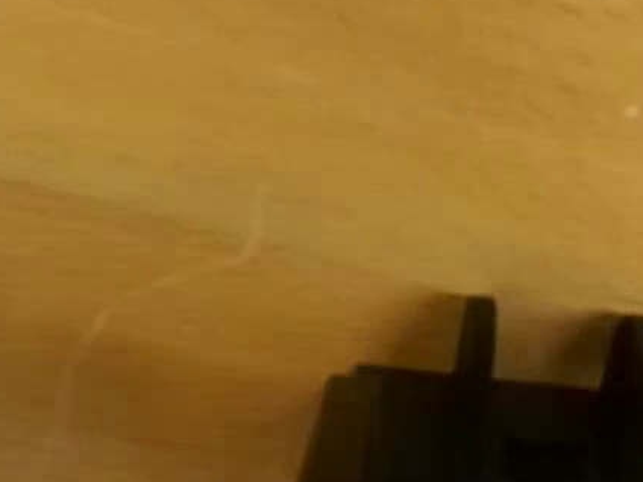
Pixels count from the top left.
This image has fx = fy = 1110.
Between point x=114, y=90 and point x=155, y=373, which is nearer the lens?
point x=114, y=90
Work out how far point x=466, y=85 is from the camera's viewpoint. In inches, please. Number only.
7.8
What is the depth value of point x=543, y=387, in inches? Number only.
8.8
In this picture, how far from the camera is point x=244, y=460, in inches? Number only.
9.7
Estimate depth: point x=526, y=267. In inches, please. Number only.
8.4
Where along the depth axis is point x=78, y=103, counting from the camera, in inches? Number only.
8.2
